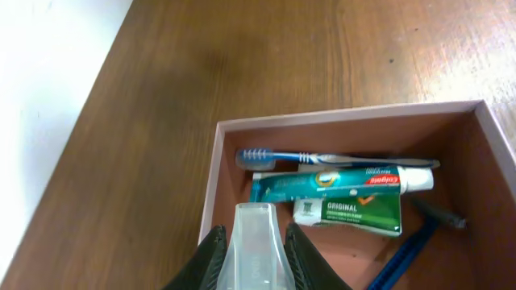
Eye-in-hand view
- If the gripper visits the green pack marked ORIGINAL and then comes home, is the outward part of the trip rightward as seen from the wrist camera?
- yes
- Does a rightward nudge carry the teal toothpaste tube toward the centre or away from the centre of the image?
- away from the centre
